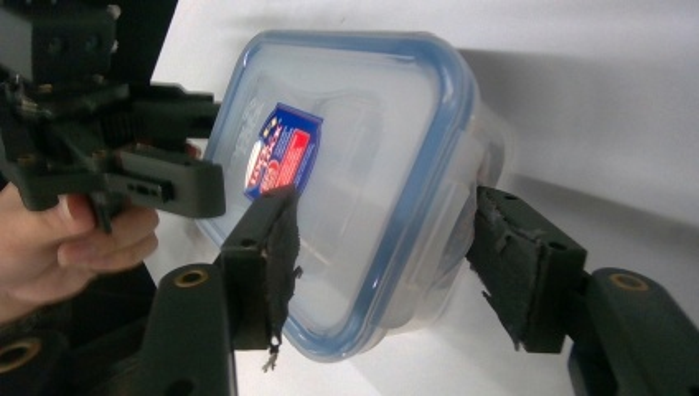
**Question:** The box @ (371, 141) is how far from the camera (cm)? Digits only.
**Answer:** 9.8

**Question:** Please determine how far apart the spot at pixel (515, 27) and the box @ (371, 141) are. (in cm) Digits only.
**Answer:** 7.6

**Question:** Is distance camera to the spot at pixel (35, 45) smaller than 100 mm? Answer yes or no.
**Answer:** No.

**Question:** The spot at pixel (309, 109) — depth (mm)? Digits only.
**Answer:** 119

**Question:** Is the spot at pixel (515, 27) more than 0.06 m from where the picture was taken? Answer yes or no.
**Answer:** Yes.

